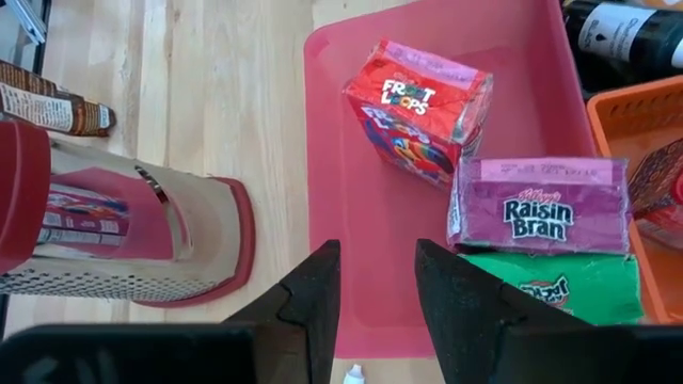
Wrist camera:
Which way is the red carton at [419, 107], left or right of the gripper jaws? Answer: right
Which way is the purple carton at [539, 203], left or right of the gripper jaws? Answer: right
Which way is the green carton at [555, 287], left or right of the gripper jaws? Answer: right
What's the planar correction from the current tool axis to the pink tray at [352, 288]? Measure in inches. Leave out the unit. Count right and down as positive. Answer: -0.1, 4.8
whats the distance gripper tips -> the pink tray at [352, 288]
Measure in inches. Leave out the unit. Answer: 7.7
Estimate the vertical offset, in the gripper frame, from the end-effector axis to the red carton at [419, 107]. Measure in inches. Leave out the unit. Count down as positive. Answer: -1.3
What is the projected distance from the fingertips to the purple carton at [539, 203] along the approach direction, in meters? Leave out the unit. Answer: 0.049
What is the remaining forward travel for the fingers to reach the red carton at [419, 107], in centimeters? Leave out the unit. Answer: 10.1
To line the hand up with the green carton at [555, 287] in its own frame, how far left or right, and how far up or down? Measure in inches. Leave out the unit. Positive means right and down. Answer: 3.2, 1.3
